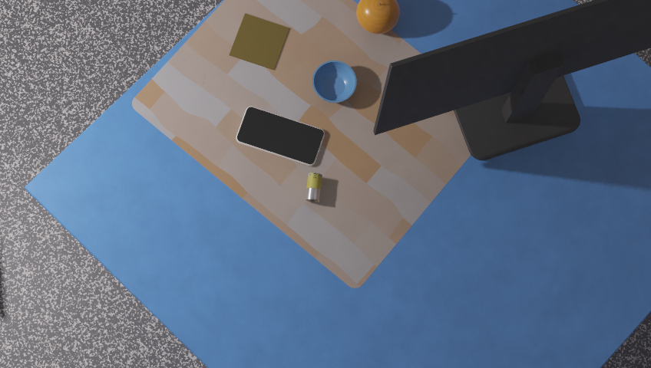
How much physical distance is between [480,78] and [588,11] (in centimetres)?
23.4

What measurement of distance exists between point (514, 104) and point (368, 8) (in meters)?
0.326

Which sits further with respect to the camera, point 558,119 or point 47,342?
point 47,342

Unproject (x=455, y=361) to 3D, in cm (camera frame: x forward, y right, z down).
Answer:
(224.6, 23.1, 31.6)

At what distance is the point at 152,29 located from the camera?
3124 mm

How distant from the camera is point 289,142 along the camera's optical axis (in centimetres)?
232.7

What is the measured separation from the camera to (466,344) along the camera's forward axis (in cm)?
225.4

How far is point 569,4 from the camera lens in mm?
2424

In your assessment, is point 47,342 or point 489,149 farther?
point 47,342

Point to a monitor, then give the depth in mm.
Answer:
(517, 71), 2138 mm

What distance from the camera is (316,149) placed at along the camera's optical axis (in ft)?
7.631

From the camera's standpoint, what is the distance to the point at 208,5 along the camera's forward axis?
3.145 metres

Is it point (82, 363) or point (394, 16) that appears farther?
point (82, 363)

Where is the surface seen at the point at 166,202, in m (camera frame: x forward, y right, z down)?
(2.300, -0.289, 0.034)

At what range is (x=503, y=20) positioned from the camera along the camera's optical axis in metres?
2.411

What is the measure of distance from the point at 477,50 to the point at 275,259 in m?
0.580

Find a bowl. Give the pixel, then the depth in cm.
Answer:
(334,81), 236.4 cm

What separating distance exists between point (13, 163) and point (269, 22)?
939 mm

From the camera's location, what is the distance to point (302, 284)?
2.271 meters
